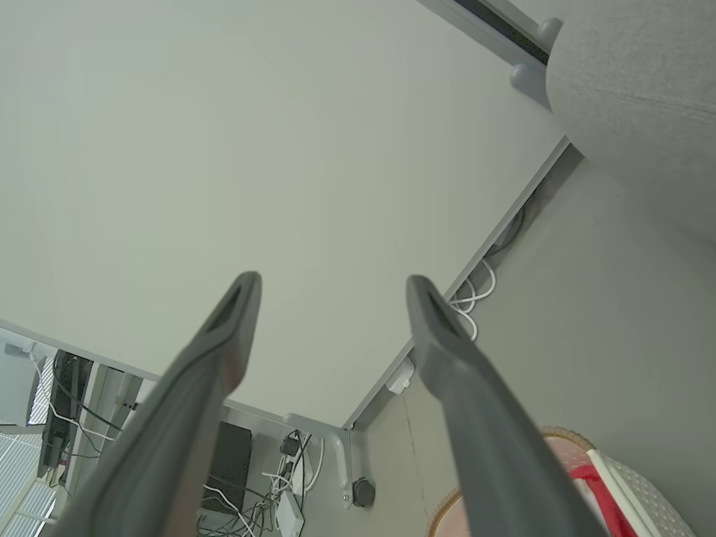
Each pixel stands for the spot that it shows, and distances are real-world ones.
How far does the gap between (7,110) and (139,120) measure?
234 mm

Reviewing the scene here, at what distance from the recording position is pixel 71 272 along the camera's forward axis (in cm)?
74.1

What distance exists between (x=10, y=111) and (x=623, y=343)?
42.17 inches

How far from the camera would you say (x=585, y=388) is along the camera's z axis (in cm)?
56.6

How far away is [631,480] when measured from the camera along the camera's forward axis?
34.6 centimetres

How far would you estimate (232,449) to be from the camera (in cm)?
216.6

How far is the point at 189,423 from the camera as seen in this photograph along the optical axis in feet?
0.208

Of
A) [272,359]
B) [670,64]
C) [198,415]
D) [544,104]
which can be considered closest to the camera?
[198,415]

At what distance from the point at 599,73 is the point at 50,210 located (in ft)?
2.929

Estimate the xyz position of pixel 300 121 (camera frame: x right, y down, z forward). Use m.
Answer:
(-0.104, -0.265, 0.650)

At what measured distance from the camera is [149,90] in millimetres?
597

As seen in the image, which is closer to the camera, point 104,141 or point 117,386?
point 104,141

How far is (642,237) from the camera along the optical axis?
0.581 meters

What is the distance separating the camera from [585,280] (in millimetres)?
642

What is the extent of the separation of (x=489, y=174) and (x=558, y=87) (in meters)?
0.362

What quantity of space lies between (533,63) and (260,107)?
0.488 metres

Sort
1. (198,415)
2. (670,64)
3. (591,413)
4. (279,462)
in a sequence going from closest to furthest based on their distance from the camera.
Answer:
(198,415)
(670,64)
(591,413)
(279,462)

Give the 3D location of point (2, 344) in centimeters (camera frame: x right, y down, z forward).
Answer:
(-99.4, 21.5, 93.3)

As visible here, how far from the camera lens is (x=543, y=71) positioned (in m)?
0.654

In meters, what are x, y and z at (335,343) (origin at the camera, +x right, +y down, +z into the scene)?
(-0.056, 0.185, 0.901)

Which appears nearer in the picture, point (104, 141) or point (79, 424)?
point (104, 141)

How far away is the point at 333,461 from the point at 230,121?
3.507ft
